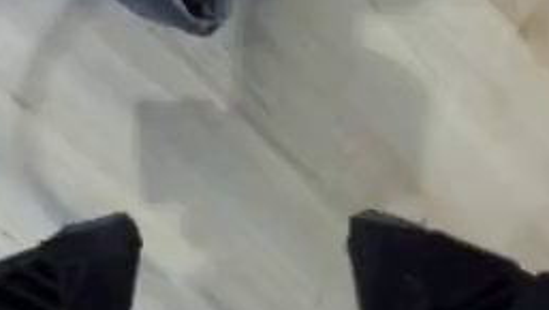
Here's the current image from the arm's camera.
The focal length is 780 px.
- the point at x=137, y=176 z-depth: 42.6cm
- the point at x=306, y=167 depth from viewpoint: 43.5cm
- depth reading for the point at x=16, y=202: 42.2cm
